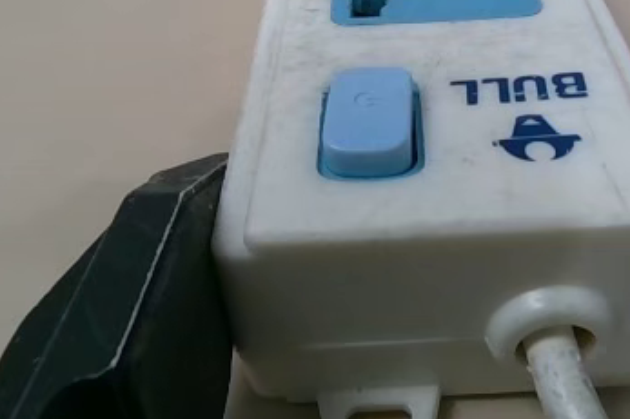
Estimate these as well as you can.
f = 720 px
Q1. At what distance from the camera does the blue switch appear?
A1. In this image, the depth of the blue switch is roughly 3.3 inches.

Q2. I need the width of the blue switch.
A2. The blue switch has a width of 0.4 inches.

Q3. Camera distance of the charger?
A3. The depth of the charger is 3.1 inches.

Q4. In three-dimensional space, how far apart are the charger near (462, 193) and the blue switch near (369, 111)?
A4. The straight-line distance between the charger near (462, 193) and the blue switch near (369, 111) is 0.6 inches.

